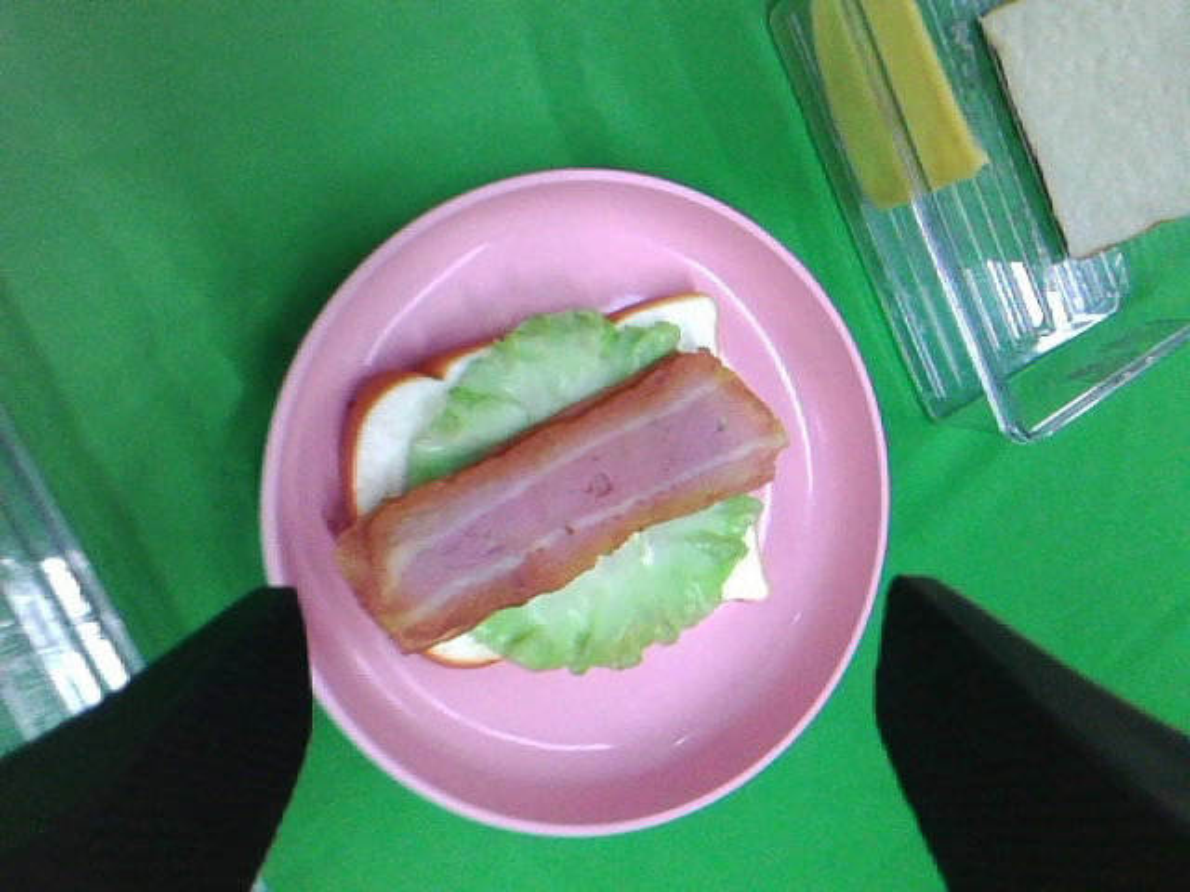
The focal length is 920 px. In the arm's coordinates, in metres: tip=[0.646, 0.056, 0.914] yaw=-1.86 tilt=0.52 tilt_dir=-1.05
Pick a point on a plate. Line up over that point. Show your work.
Plate: pixel (560, 753)
Where the gripper would land: (383, 516)
Gap right in the image: about 0.063 m
Gap up in the image: about -0.083 m
Image right, in the arm's axes = (cos(yaw), sin(yaw)) = (cos(-1.86), sin(-1.86)) = (-0.285, -0.958)
Image up, in the arm's axes = (-sin(yaw), cos(yaw)) = (0.958, -0.285)
Move = gap right * image right + gap up * image up = 0.063 * (-0.285, -0.958) + (-0.083) * (0.958, -0.285) = (-0.097, -0.037) m
New position = tip + move = (0.646, 0.056) + (-0.097, -0.037) = (0.549, 0.019) m
Distance to move = sqrt((-0.097)^2 + (-0.037)^2) = 0.104 m
Lined up already (within 0.02 m)? 0.104 >= 0.02, so no
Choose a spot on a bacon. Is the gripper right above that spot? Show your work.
Bacon: pixel (679, 437)
Where the gripper would land: (383, 516)
Gap right in the image: about 0.092 m
Gap up in the image: about 0.022 m
Image right, in the arm's axes = (cos(yaw), sin(yaw)) = (cos(-1.86), sin(-1.86)) = (-0.285, -0.958)
Image up, in the arm's axes = (-sin(yaw), cos(yaw)) = (0.958, -0.285)
Move = gap right * image right + gap up * image up = 0.092 * (-0.285, -0.958) + 0.022 * (0.958, -0.285) = (-0.005, -0.094) m
New position = tip + move = (0.646, 0.056) + (-0.005, -0.094) = (0.641, -0.038) m
Distance to move = sqrt((-0.005)^2 + (-0.094)^2) = 0.094 m
Lined up (within 0.02 m)? 0.094 >= 0.02, so no
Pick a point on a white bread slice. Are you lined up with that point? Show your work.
White bread slice: pixel (1092, 69)
Where the gripper would land: (383, 516)
Gap right in the image: about 0.264 m
Gap up in the image: about 0.164 m
Image right, in the arm's axes = (cos(yaw), sin(yaw)) = (cos(-1.86), sin(-1.86)) = (-0.285, -0.958)
Image up, in the arm's axes = (-sin(yaw), cos(yaw)) = (0.958, -0.285)
Move = gap right * image right + gap up * image up = 0.264 * (-0.285, -0.958) + 0.164 * (0.958, -0.285) = (0.082, -0.300) m
New position = tip + move = (0.646, 0.056) + (0.082, -0.300) = (0.728, -0.244) m
Distance to move = sqrt(0.082^2 + (-0.300)^2) = 0.311 m
Lined up (within 0.02 m)? 0.311 >= 0.02, so no
